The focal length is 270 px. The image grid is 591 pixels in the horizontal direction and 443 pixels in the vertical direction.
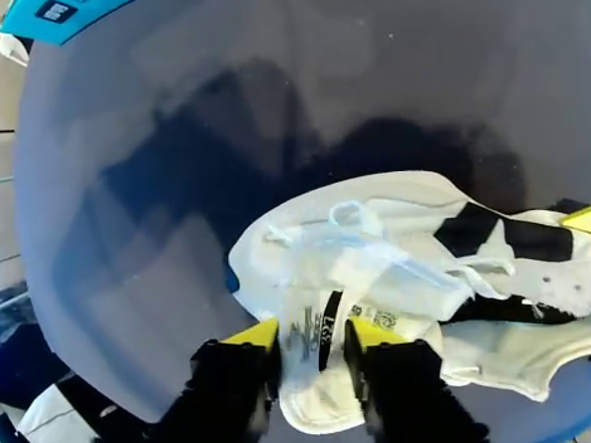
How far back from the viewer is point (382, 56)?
15.2 cm

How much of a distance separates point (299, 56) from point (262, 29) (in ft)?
0.134

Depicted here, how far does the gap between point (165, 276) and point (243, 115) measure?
16.1 cm

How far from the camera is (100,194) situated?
23.4 cm

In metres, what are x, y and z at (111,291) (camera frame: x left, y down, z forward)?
(0.224, 0.084, 0.259)

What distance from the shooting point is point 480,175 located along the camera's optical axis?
0.500 feet

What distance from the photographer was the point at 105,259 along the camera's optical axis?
25.1 centimetres

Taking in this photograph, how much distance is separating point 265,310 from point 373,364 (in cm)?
7.8

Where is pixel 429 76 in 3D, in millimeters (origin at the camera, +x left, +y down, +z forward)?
(-90, -101, 148)

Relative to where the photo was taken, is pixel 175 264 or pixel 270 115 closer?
pixel 270 115

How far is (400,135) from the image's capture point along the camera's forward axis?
16.1cm

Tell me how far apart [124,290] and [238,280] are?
199 mm

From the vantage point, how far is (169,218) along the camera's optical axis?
0.214 metres

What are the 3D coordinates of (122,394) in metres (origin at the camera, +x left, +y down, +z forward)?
(0.318, 0.309, 0.327)

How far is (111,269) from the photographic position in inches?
9.86

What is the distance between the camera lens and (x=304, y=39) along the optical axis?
0.530ft

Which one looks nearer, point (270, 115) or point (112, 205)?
point (270, 115)

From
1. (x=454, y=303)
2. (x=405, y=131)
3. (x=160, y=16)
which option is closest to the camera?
(x=454, y=303)

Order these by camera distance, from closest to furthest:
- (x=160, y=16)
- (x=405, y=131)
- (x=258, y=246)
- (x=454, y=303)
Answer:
1. (x=454, y=303)
2. (x=258, y=246)
3. (x=405, y=131)
4. (x=160, y=16)

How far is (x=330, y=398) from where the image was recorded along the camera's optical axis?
0.100 meters

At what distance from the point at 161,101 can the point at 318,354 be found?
0.739 feet

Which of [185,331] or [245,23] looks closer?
[245,23]

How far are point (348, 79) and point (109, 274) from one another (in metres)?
0.315
